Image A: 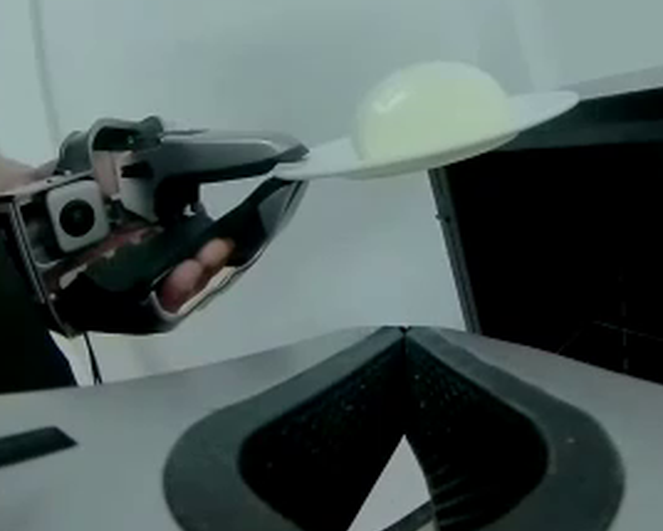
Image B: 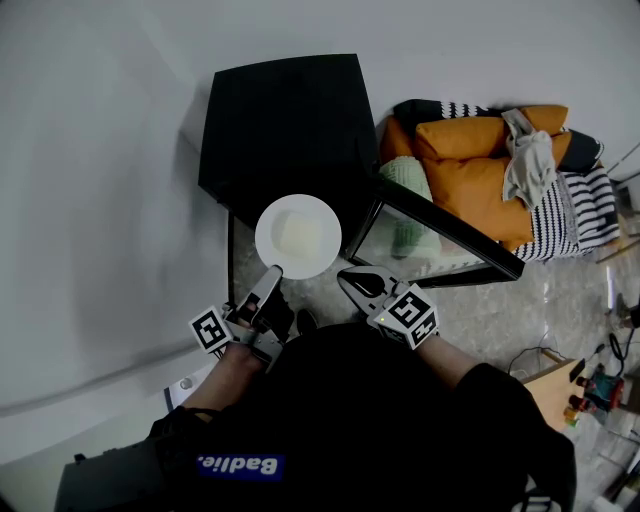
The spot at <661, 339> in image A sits 42 cm from the camera.
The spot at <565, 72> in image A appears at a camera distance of 59 cm.
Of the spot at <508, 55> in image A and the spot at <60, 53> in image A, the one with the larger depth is the spot at <508, 55> in image A.
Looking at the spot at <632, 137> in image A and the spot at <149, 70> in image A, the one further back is the spot at <149, 70> in image A.
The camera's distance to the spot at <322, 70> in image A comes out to 66 cm.
